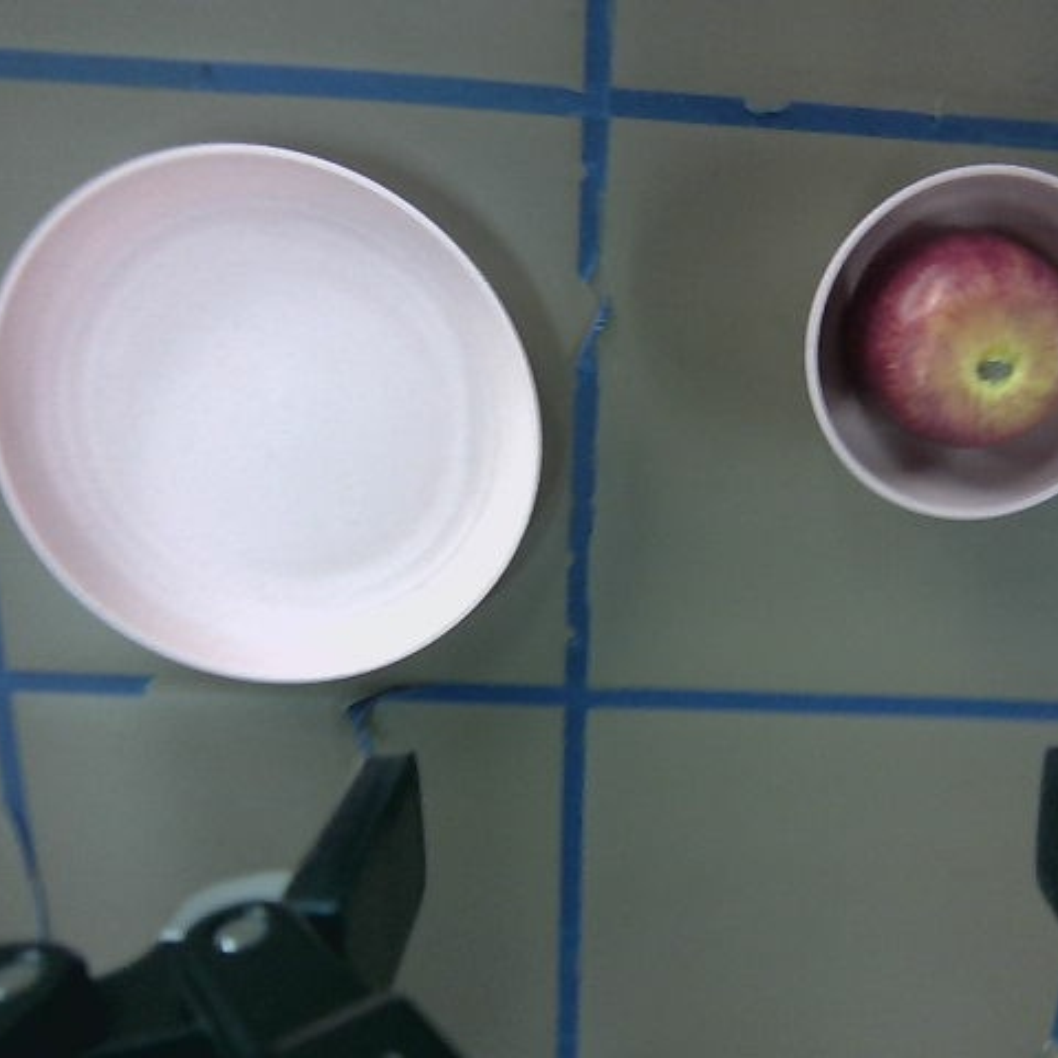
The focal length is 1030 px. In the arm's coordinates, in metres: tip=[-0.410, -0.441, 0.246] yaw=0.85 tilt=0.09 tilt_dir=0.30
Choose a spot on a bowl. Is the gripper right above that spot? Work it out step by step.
Bowl: at (1023, 203)
Going straight down, the gripper lands at: (644, 459)
Offset right in the image ≈ 0.132 m
Offset up in the image ≈ 0.094 m
Image right, in the arm's axes = (cos(yaw), sin(yaw)) = (cos(0.85), sin(0.85)) = (0.660, 0.751)
Image up, in the arm's axes = (-sin(yaw), cos(yaw)) = (-0.751, 0.660)
Move = offset right × image right + offset up × image up = 0.132 × (0.660, 0.751) + 0.094 × (-0.751, 0.660) = (0.017, 0.161) m
Goal = tip + move = (-0.410, -0.441) + (0.017, 0.161) = (-0.393, -0.280) m
Distance to move = √(0.017² + 0.161²) = 0.162 m
Lined up (within 0.02 m)? 0.162 ≥ 0.02, so no
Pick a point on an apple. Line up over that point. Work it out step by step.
Apple: at (966, 331)
Going straight down, the gripper lands at: (644, 459)
Offset right in the image ≈ 0.102 m
Offset up in the image ≈ 0.052 m
Image right, in the arm's axes = (cos(yaw), sin(yaw)) = (cos(0.85), sin(0.85)) = (0.660, 0.751)
Image up, in the arm's axes = (-sin(yaw), cos(yaw)) = (-0.751, 0.660)
Move = offset right × image right + offset up × image up = 0.102 × (0.660, 0.751) + 0.052 × (-0.751, 0.660) = (0.028, 0.111) m
Goal = tip + move = (-0.410, -0.441) + (0.028, 0.111) = (-0.382, -0.330) m
Distance to move = √(0.028² + 0.111²) = 0.114 m
Lined up to begin with (within 0.02 m)? 0.114 ≥ 0.02, so no
